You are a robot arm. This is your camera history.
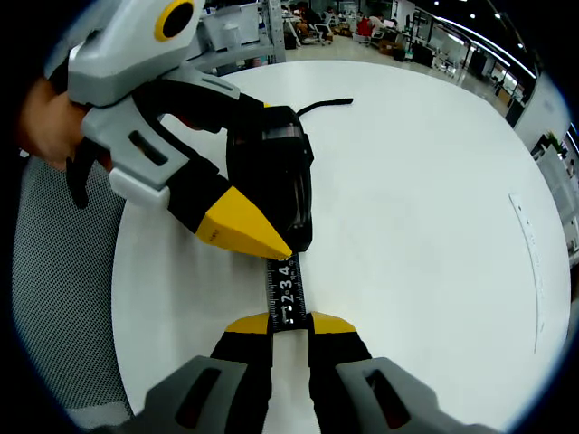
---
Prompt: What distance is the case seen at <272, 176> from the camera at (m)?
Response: 0.091

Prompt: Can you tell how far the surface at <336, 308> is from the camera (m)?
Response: 0.125

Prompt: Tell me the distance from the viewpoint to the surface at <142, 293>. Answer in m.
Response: 0.135

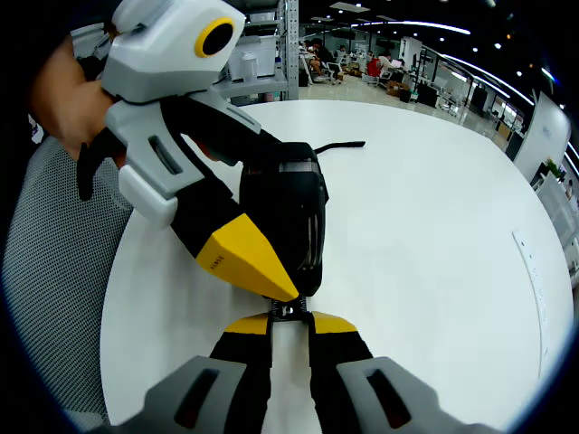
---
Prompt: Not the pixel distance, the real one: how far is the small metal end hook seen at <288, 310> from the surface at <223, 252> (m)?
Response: 0.067

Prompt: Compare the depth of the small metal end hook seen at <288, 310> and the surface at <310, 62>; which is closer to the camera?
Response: small metal end hook seen at <288, 310>

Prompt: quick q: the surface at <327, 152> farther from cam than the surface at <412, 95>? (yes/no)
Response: no

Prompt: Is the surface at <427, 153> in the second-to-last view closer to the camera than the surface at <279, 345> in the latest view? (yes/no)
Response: no

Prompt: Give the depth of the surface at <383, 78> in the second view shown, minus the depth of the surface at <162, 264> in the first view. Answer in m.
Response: 2.885

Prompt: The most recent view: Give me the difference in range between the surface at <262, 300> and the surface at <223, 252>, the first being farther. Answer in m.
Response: 0.061

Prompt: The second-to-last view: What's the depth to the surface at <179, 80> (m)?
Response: 0.084

